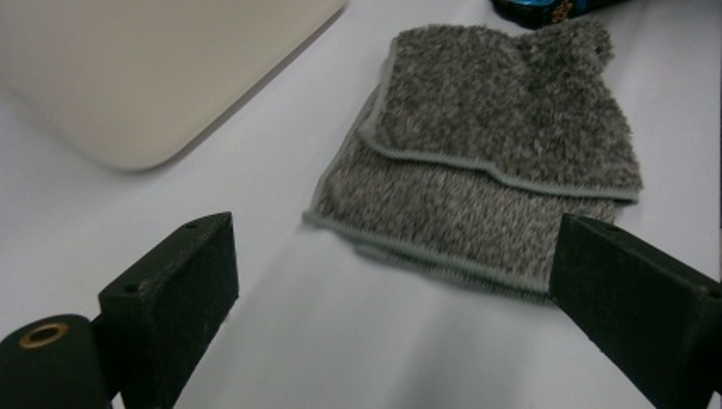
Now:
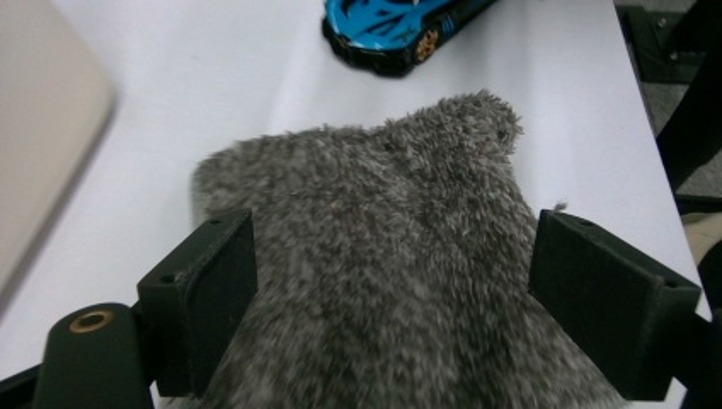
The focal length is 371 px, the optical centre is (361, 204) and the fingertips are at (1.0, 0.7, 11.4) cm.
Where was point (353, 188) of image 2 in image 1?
[490, 61]
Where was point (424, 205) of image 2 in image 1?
[533, 81]
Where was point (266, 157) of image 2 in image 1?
[443, 34]
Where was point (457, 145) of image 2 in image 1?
[566, 44]
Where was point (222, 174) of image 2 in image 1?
[412, 39]
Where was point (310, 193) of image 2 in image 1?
[464, 58]
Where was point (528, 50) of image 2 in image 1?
[640, 30]
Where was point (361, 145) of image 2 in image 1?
[504, 39]
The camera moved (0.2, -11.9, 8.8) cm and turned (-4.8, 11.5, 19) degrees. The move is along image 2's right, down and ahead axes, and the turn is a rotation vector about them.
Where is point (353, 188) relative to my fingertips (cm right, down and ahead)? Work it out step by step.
Match in image 1: (490, 61)
Lens distortion: small
Without the rotation = (490, 61) rotated by (4.8, -11.5, -19) degrees = (358, 8)
Shift in y = 8 − 188 = -180 px
Pixels from centre = 8 − 204 = -196 px
Depth = (focal length × move down − pixels from centre × move ahead) / shift = (371 × (-11.9) − (-196) × 8.8) / (-180) = (-4414.9 − (-1724.8)) / (-180) = -2690.1 / (-180) = 14.9 cm
Right of the camera = (x − centre x) × depth / focal length = (353 − 361) × 14.9 / 371 = -0.3 cm
Down from the camera = (y − centre y) × depth / focal length = (188 − 204) × 14.9 / 371 = -0.6 cm
From the fingertips = (right, down, depth) − fingertips = (-0.3, -0.6, 14.9) − (1.0, 0.7, 11.4) = (-1.3, -1.3, 3.5) cm
Would the fingertips close on that exact spot? no
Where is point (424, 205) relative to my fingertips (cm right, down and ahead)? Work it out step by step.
Match in image 1: (533, 81)
Lens distortion: small
Without the rotation = (533, 81) rotated by (4.8, -11.5, -19) degrees = (403, 17)
Shift in y = 17 − 205 = -188 px
Pixels from centre = 17 − 204 = -187 px
Depth = (focal length × move down − pixels from centre × move ahead) / shift = (371 × (-11.9) − (-187) × 8.8) / (-188) = (-4414.9 − (-1645.6)) / (-188) = -2769.3 / (-188) = 14.7 cm
Right of the camera = (x − centre x) × depth / focal length = (424 − 361) × 14.7 / 371 = 2.5 cm
Down from the camera = (y − centre y) × depth / focal length = (205 − 204) × 14.7 / 371 = 0.0 cm
From the fingertips = (right, down, depth) − fingertips = (2.5, 0.0, 14.7) − (1.0, 0.7, 11.4) = (1.5, -0.7, 3.3) cm
Would the fingertips close on that exact spot? no
